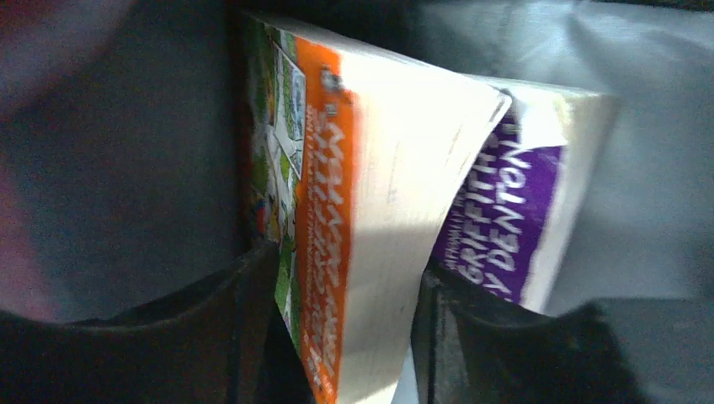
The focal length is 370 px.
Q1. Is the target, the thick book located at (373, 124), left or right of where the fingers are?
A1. right

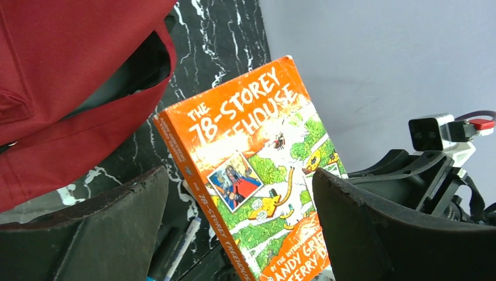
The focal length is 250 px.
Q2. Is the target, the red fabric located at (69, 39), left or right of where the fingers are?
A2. left

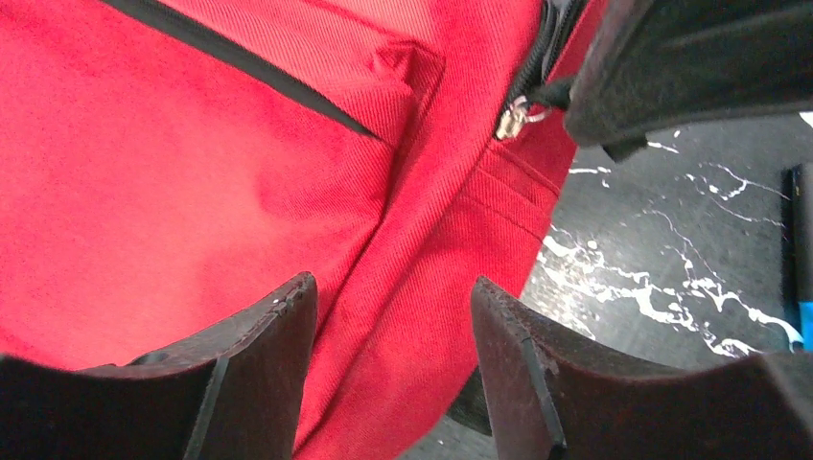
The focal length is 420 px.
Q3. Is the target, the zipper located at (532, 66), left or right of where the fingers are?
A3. right

